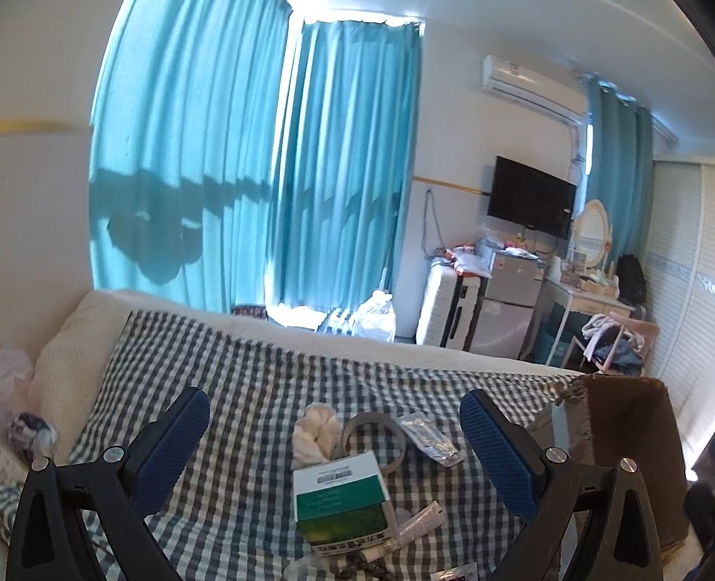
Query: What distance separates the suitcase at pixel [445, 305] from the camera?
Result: Maybe 70.1 inches.
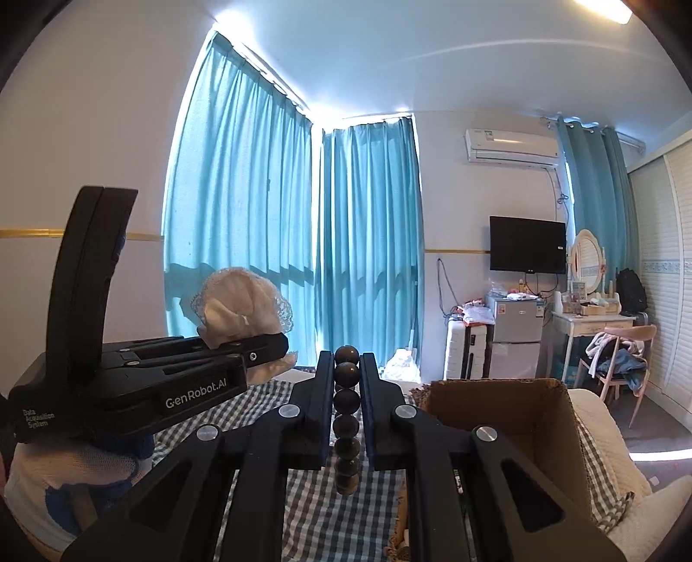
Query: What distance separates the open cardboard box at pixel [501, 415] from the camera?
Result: Maybe 13.5 inches.
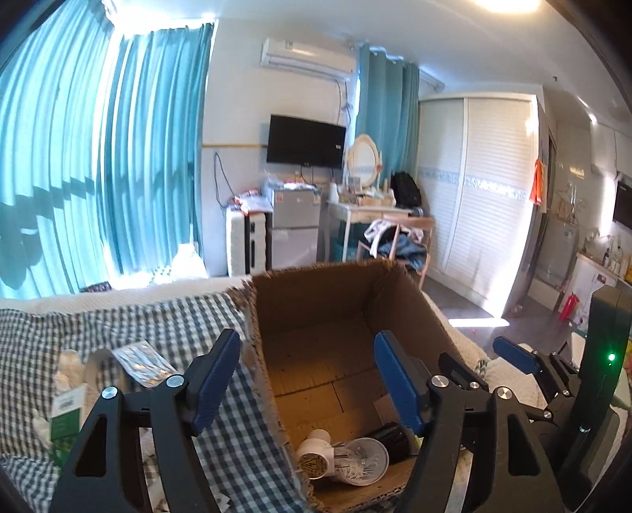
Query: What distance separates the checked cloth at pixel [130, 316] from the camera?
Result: Maybe 14.7 inches.
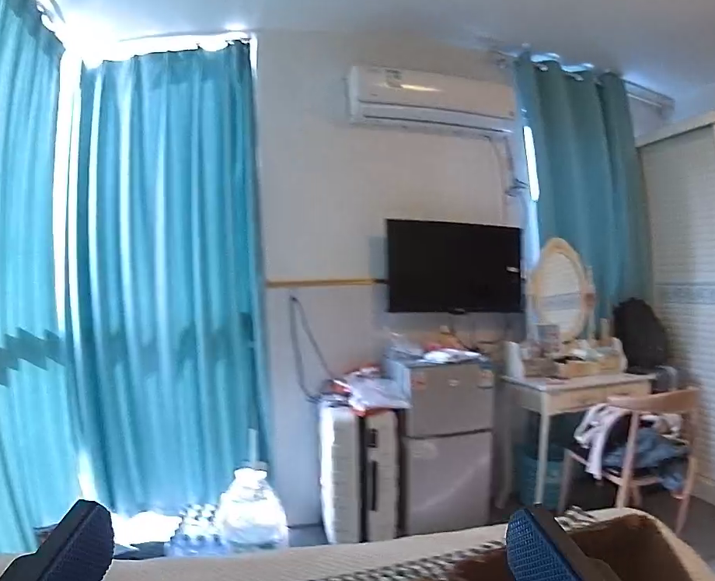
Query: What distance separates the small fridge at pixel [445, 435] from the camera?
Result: Maybe 74.2 inches.
